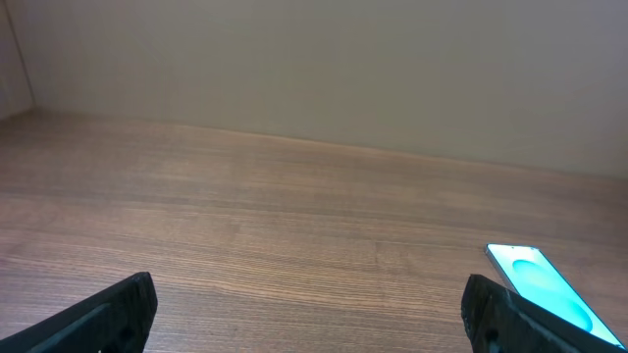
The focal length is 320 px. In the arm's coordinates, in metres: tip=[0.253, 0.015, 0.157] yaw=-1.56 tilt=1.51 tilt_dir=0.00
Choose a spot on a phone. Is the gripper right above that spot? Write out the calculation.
Phone: at (526, 270)
Going straight down, the gripper lands: below the picture
Offset right in the picture ≈ 0.262 m
Offset up in the picture ≈ 0.194 m
Picture right, in the arm's axes = (cos(yaw), sin(yaw)) = (cos(-1.56), sin(-1.56)) = (0.011, -1.000)
Picture up, in the arm's axes = (-sin(yaw), cos(yaw)) = (1.000, 0.011)
Move = offset right * picture right + offset up * picture up = 0.262 * (0.011, -1.000) + 0.194 * (1.000, 0.011) = (0.197, -0.260) m
Target = tip + move = (0.253, 0.015) + (0.197, -0.260) = (0.450, -0.245) m
Length of the move = sqrt(0.197^2 + (-0.260)^2) = 0.326 m
Lined up (within 0.02 m)? 0.326 >= 0.02, so no
